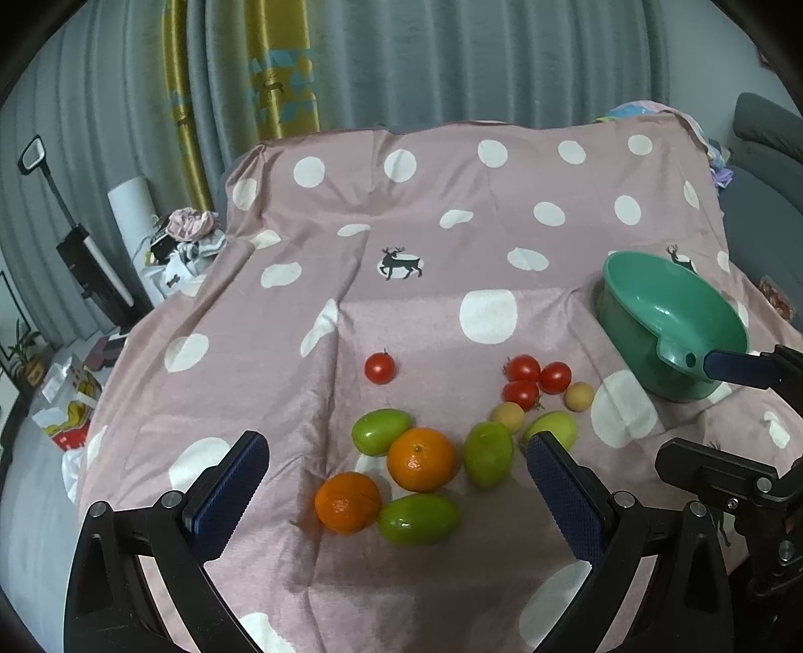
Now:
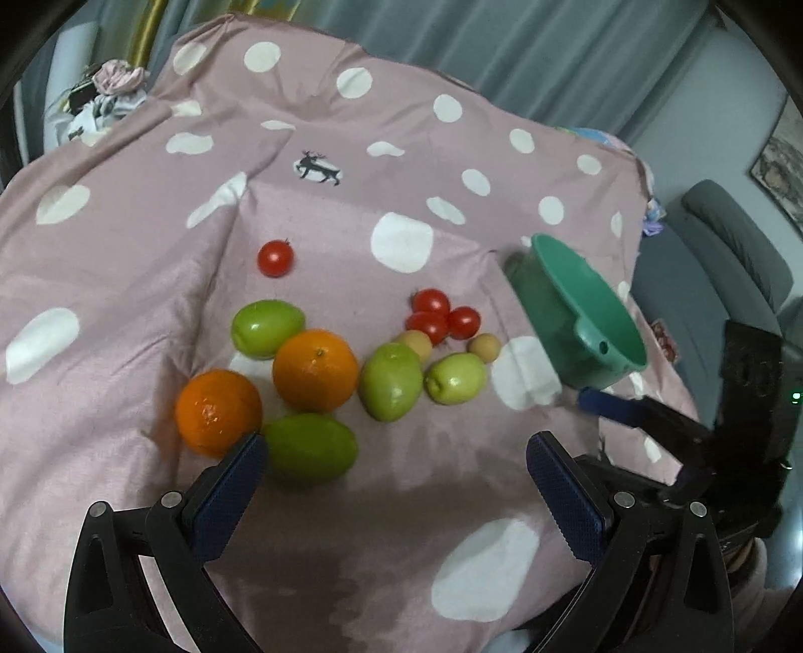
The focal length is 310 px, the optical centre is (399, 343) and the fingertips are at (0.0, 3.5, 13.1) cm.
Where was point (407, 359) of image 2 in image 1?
[496, 434]
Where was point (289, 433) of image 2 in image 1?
[400, 512]
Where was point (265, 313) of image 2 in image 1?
[374, 422]
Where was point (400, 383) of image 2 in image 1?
[491, 456]
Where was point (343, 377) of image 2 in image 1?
[440, 463]
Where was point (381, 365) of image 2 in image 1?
[474, 445]
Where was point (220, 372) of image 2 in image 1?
[345, 474]
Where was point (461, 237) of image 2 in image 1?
[543, 289]
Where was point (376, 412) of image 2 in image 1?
[477, 483]
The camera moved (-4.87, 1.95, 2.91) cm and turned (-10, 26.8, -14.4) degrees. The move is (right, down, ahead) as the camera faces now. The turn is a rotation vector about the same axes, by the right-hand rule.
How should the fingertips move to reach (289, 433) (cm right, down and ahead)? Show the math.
In image 1: (400, 512)
Lens distortion: noticeable, but triangulation still works here
Corrected for the turn = (400, 512) rotated by (10, -26.8, 14.4) degrees = (210, 441)
Parallax in x = 210 - 289 = -79 px
Pixels from centre = 210 - 399 = -189 px
Depth = (focal length * move right - pixels from centre * move ahead) / parallax = (310 * (-4.87) - (-189) * 2.91) / (-79) = (-1509.7 - (-549.99)) / (-79) = -959.71 / (-79) = 12.1 cm
Right of the camera ~ -4.7 cm
Down from the camera ~ 3.9 cm
From the fingertips = (right, down, depth) - fingertips = (-4.7, 3.9, 12.1) - (0.0, 3.5, 13.1) = (-4.7, 0.4, -1.0) cm
Is that point where the fingertips would close? maybe
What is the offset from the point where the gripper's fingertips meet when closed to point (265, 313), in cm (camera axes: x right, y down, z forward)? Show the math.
In image 1: (374, 422)
Lens distortion: too large to triangulate
Depth by eye ~ 16.1 cm
Right of the camera ~ -7.5 cm
Down from the camera ~ -1.7 cm
From the fingertips = (right, down, depth) - fingertips = (-7.5, -1.7, 16.1) - (0.0, 3.5, 13.1) = (-7.5, -5.2, 3.0) cm
Is that point where the fingertips would close? no
